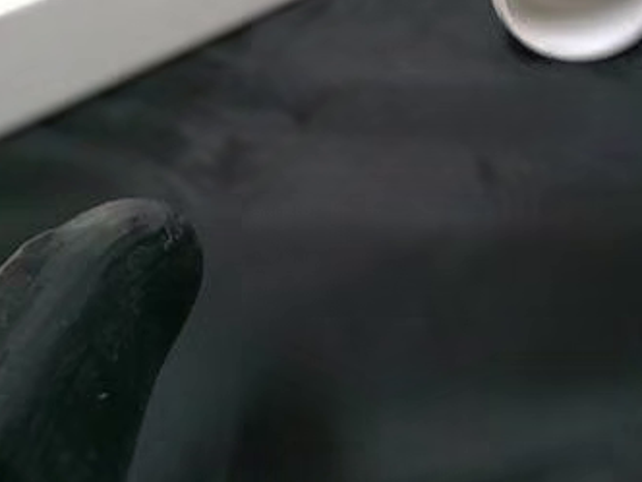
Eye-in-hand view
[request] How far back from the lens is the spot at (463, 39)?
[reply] It's about 8.6 in away.
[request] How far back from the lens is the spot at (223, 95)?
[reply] It's about 8.5 in away.
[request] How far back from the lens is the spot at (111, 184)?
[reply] It's about 7.6 in away.
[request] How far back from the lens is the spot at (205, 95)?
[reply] It's about 8.5 in away.
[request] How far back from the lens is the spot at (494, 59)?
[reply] It's about 8.2 in away.
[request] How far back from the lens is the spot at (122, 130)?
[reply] It's about 8.2 in away.
